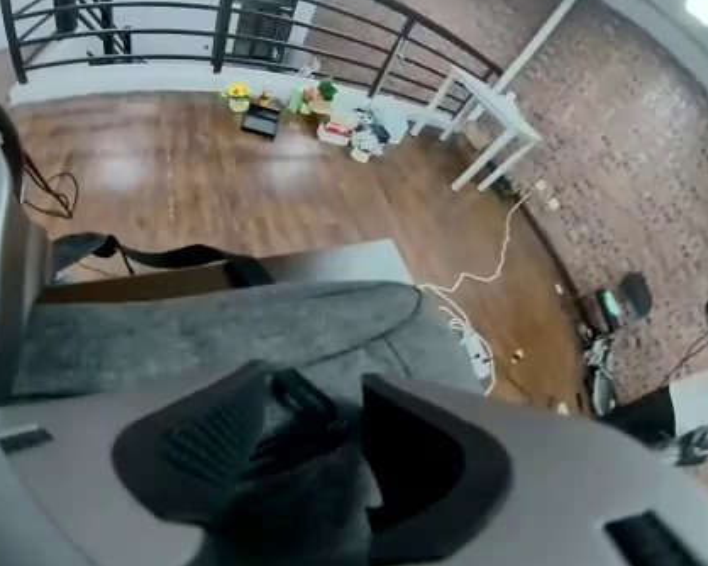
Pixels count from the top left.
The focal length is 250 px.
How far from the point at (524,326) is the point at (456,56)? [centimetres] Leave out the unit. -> 329
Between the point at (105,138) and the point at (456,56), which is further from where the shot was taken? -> point at (456,56)
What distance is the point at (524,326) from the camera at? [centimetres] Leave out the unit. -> 184
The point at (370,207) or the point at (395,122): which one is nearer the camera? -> point at (370,207)
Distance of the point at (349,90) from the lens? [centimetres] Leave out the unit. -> 186
